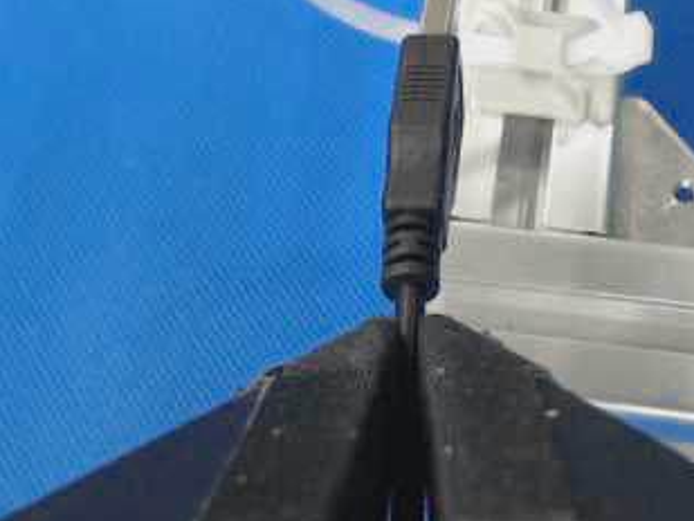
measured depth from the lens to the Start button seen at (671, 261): Start button not visible
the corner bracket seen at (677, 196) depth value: 23.2 cm
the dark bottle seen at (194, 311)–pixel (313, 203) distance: not in frame
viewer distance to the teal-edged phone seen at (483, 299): not in frame
